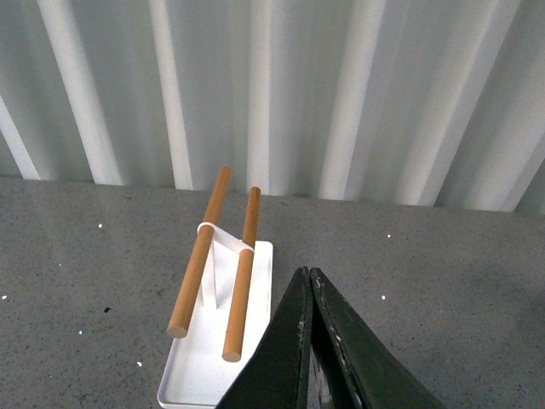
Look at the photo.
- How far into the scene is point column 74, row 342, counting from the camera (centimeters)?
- around 37.4 centimetres
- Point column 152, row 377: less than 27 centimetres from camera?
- nope
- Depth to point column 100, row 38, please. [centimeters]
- around 50.4 centimetres
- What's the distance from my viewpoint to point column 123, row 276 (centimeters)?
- around 45.9 centimetres
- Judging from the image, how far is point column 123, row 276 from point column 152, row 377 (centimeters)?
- around 15.9 centimetres
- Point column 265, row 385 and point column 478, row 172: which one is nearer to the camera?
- point column 265, row 385
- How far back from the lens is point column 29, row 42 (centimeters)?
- around 52.6 centimetres
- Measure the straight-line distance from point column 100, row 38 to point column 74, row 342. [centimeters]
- around 42.5 centimetres
